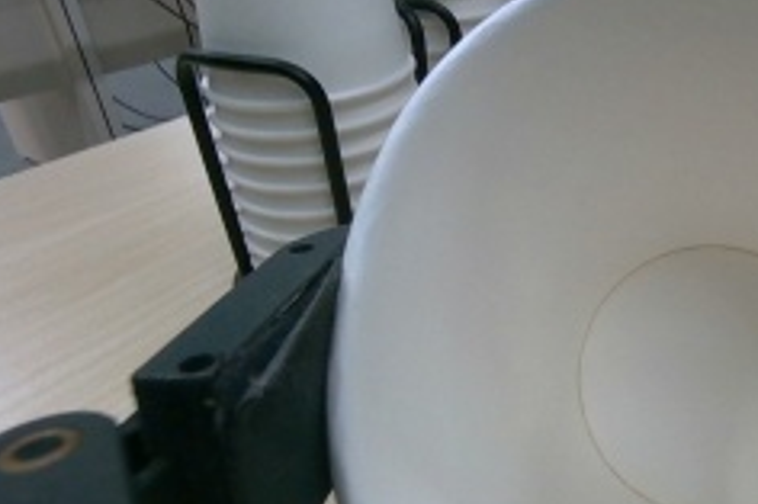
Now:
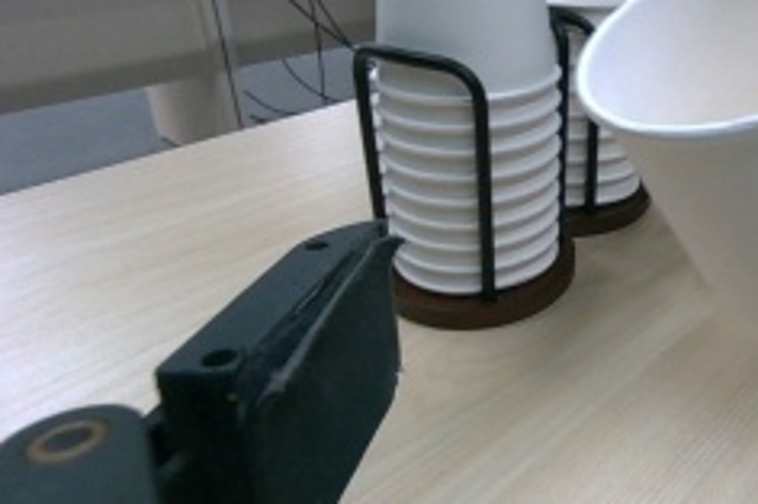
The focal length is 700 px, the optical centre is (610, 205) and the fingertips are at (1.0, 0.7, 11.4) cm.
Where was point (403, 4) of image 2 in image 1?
[222, 5]
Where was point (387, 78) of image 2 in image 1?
[217, 86]
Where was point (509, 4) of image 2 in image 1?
out of view
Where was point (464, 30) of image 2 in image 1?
[294, 28]
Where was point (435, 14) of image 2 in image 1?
[259, 13]
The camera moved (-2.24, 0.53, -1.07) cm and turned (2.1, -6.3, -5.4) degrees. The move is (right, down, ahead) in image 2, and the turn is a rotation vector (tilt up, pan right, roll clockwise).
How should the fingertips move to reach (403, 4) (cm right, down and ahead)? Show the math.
Same point in image 1: (222, 5)
Lens distortion: small
Without the rotation = (222, 5) rotated by (-2.1, 6.3, 5.4) degrees = (338, 12)
Disparity in x = 338 - 403 = -65 px
Pixels from centre = 338 - 610 = -272 px
Depth = (focal length × move right - pixels from centre × move ahead) / disparity = (700 × (-2.24) - (-272) × (-1.07)) / (-65) = (-1568 - 291.04) / (-65) = -1859.04 / (-65) = 28.6 cm
Right of the camera = (x - centre x) × depth / focal length = (403 - 610) × 28.6 / 700 = -8.5 cm
Down from the camera = (y - centre y) × depth / focal length = (4 - 205) × 28.6 / 700 = -8.2 cm
Offset = (right, down, depth) - fingertips = (-8.5, -8.2, 28.6) - (1.0, 0.7, 11.4) = (-9.5, -8.9, 17.2) cm
Would the fingertips close on that exact spot? no
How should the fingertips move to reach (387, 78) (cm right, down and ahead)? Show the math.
Same point in image 1: (217, 86)
Lens distortion: small
Without the rotation = (217, 86) rotated by (-2.1, 6.3, 5.4) degrees = (325, 87)
Disparity in x = 325 - 387 = -62 px
Pixels from centre = 325 - 610 = -285 px
Depth = (focal length × move right - pixels from centre × move ahead) / disparity = (700 × (-2.24) - (-285) × (-1.07)) / (-62) = (-1568 - 304.95) / (-62) = -1872.95 / (-62) = 30.2 cm
Right of the camera = (x - centre x) × depth / focal length = (387 - 610) × 30.2 / 700 = -9.6 cm
Down from the camera = (y - centre y) × depth / focal length = (78 - 205) × 30.2 / 700 = -5.5 cm
Offset = (right, down, depth) - fingertips = (-9.6, -5.5, 30.2) - (1.0, 0.7, 11.4) = (-10.6, -6.2, 18.8) cm
Would the fingertips close on that exact spot? no
